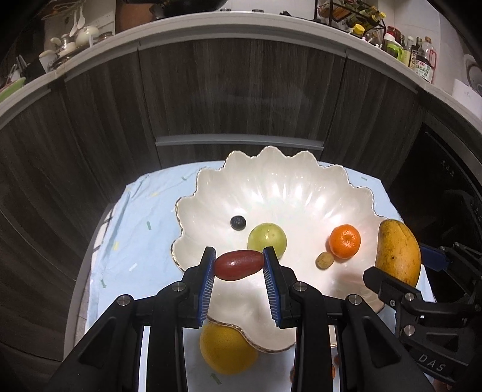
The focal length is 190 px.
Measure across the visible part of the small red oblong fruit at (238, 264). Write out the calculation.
True size ≈ 1.8 cm
Edge pixels: (236, 250), (241, 279)
Size in the image = √((241 − 236)² + (279 − 250)²) = 29 px
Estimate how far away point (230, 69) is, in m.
0.400
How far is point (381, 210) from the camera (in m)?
0.293
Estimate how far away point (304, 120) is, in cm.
51.2
